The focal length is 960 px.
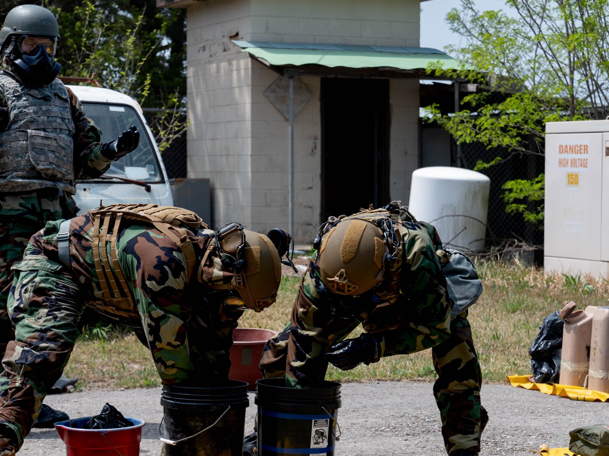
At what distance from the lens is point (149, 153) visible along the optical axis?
28.1ft

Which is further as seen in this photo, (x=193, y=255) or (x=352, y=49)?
(x=352, y=49)

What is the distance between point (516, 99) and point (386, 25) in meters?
2.87

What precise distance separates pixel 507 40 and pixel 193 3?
17.7 feet

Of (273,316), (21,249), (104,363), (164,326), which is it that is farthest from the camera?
(273,316)

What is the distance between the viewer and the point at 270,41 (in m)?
14.6

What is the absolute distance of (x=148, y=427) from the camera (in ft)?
19.3

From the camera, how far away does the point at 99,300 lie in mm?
4424

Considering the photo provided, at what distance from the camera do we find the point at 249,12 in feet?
47.3

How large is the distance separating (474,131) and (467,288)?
30.4ft

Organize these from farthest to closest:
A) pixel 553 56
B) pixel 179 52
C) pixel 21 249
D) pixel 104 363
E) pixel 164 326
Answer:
pixel 179 52, pixel 553 56, pixel 104 363, pixel 21 249, pixel 164 326

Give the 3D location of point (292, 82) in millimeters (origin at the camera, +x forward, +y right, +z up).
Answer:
(13722, -174, 2078)

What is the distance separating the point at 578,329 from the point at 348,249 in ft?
11.3

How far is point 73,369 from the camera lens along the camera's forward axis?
296 inches

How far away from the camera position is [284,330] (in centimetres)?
478

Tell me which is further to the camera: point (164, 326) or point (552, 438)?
point (552, 438)

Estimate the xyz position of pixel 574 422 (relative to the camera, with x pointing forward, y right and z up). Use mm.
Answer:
(6076, 1727, -1246)

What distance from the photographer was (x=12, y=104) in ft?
18.1

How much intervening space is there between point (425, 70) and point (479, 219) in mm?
2394

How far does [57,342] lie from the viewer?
4184 mm

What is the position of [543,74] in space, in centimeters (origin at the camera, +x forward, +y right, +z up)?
(1339, 335, 215)

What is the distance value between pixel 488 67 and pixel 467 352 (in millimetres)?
9330

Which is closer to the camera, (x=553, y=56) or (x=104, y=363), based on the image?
(x=104, y=363)
